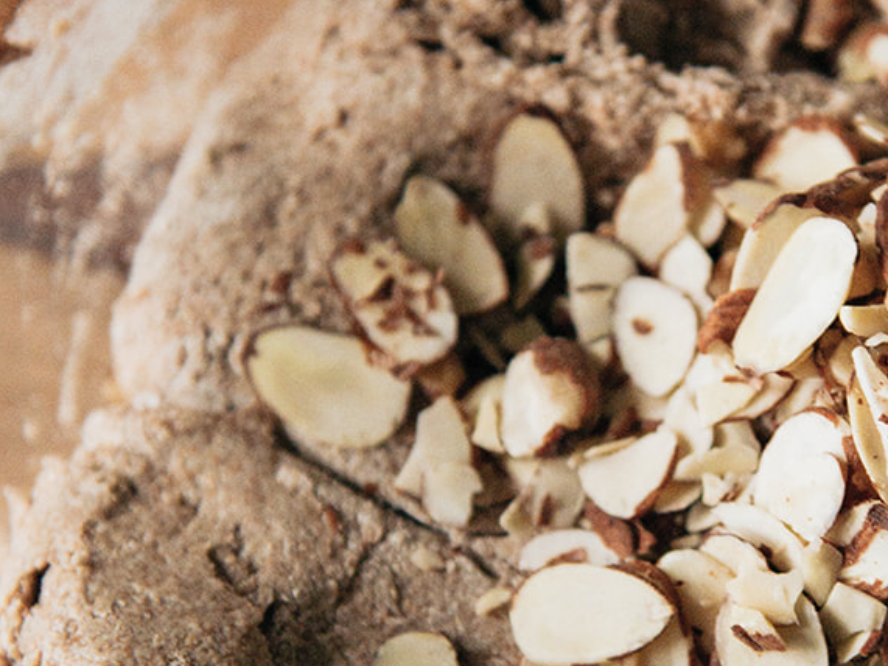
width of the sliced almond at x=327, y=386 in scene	0.6 inches
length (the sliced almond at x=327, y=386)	0.8 inches
